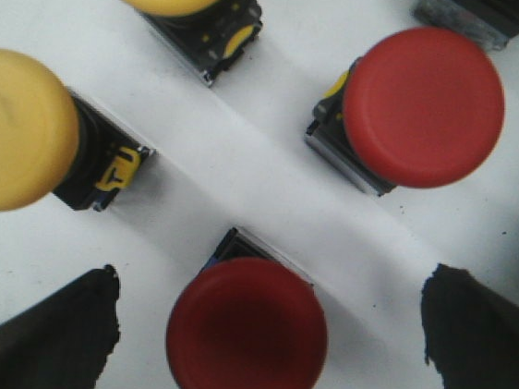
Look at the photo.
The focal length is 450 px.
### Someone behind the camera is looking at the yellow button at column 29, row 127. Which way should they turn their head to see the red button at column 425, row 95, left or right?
Right.

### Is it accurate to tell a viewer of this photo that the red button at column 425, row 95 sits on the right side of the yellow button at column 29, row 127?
Yes.

